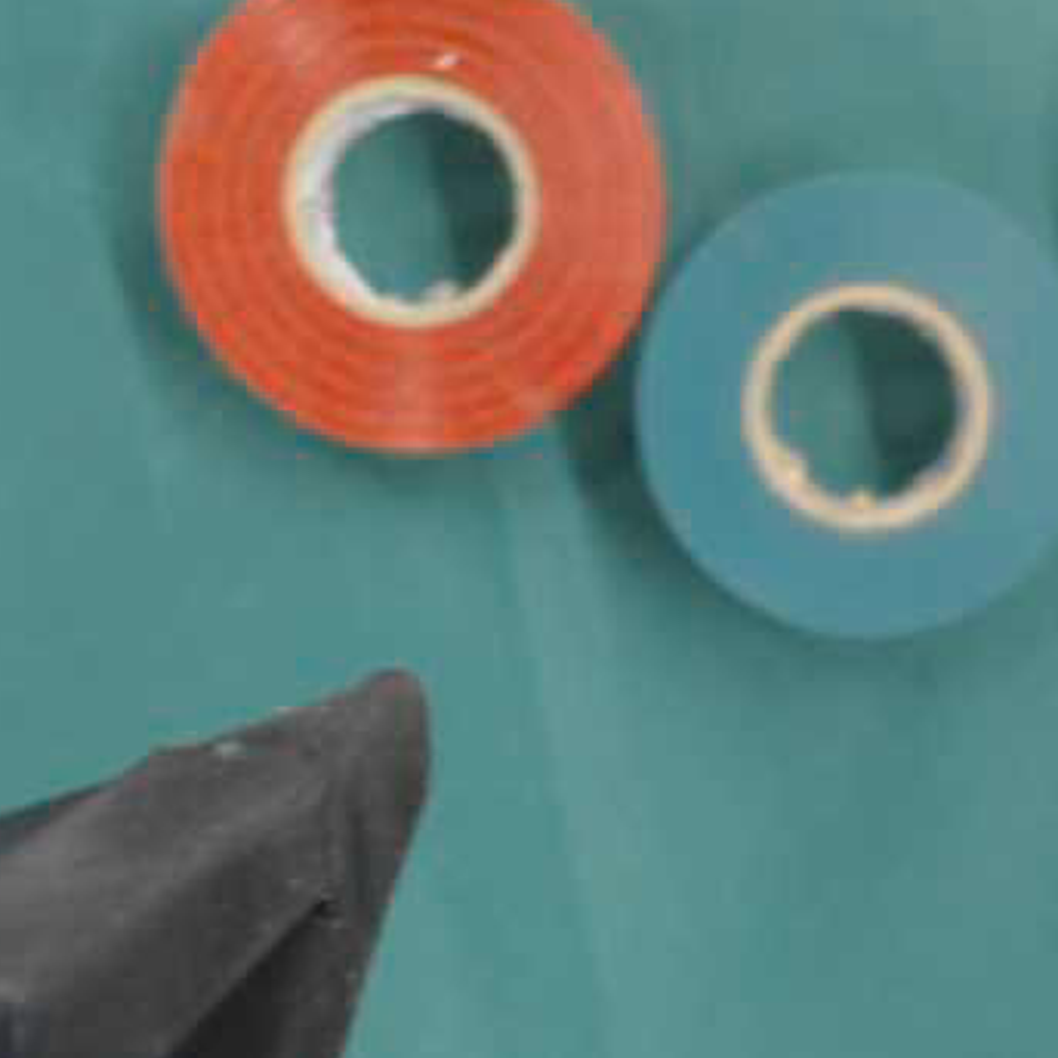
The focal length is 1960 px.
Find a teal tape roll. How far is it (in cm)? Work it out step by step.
Position in the image: (923, 254)
Edges: (868, 177), (868, 636)
Apparent size = 636 - 177 = 459 px
Real size ≈ 7.0 cm
Distance from the camera = focal length · real size / apparent size = 1960 · 7.0 / 459 = 29.9 cm
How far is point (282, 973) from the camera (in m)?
0.14
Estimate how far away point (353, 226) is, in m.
0.31
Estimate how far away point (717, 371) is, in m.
0.30
